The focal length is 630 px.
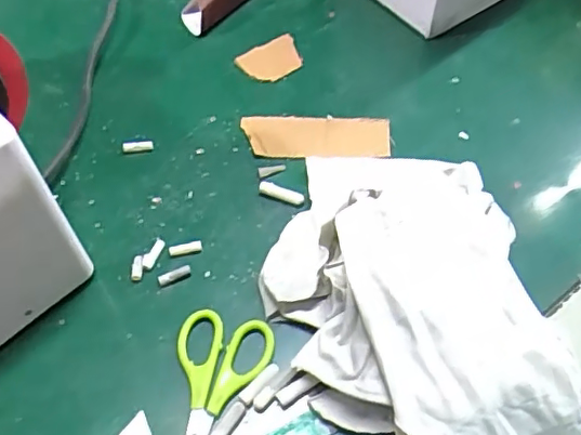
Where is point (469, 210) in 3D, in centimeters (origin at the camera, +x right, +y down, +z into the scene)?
(11.2, -0.4, 39.7)

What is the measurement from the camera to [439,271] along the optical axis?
361mm

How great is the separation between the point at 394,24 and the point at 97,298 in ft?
1.172

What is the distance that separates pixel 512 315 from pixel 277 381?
0.467 feet

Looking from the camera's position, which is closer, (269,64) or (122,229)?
(122,229)

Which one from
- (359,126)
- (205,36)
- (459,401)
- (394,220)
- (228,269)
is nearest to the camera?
(459,401)

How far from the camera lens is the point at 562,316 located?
405 mm

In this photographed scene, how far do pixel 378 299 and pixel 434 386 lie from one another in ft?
0.185

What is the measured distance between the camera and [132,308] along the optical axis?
42.5cm

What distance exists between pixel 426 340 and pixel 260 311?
114mm

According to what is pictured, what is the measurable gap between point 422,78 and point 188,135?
20.0 cm

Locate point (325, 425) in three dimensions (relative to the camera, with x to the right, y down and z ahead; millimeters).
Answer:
(20, 123, 375)

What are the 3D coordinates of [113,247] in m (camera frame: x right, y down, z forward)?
(-0.127, 0.021, 0.453)

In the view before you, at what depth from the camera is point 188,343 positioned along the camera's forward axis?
40.6cm

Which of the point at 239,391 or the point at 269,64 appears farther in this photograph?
the point at 269,64

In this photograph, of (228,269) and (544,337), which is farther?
(228,269)

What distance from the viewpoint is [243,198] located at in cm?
46.9

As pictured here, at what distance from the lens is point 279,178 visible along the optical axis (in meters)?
0.482

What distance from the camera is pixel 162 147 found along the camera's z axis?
501 millimetres

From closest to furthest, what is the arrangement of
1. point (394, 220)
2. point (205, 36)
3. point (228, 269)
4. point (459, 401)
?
point (459, 401) → point (394, 220) → point (228, 269) → point (205, 36)

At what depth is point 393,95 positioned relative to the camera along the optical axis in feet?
1.712

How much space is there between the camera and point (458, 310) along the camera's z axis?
1.165ft

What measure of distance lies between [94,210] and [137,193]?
1.34 inches
